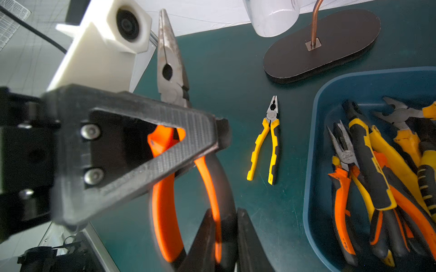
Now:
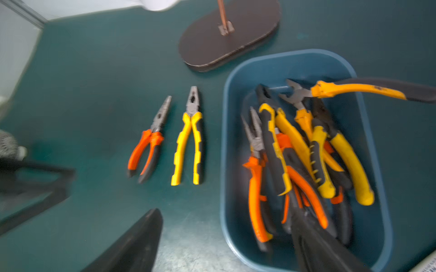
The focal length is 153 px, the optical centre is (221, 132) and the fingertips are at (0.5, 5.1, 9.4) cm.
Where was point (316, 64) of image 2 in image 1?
[429, 83]
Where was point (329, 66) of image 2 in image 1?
out of view
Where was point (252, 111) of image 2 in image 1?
[339, 125]
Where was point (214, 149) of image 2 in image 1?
[288, 155]
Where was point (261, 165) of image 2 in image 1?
[349, 179]
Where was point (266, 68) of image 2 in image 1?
[361, 84]
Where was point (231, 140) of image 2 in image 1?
[314, 150]
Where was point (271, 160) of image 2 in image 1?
[368, 174]
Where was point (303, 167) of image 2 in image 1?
[407, 191]
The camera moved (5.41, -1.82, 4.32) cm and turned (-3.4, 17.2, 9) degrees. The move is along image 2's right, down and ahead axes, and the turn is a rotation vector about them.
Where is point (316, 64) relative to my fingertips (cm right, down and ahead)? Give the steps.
Same point in image 1: (429, 83)
Lens distortion: small, but non-square pixels can throw off triangulation
Depth by eye ≈ 23.2 cm
Right of the camera ≈ 14.4 cm
Down from the camera ≈ -9.6 cm
From the fingertips = (right, down, depth) − fingertips = (14.4, -9.6, 23.2) − (0.5, 5.1, 9.4) = (13.9, -14.7, 13.8) cm
Between the fingers? no
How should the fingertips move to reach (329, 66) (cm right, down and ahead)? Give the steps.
Same point in image 1: out of view, so can't triangulate
Depth by eye ≈ 22.4 cm
Right of the camera ≈ 15.8 cm
Down from the camera ≈ -9.1 cm
From the fingertips = (right, down, depth) − fingertips = (15.8, -9.1, 22.4) − (0.5, 5.1, 9.4) = (15.3, -14.2, 13.0) cm
Between the fingers? no
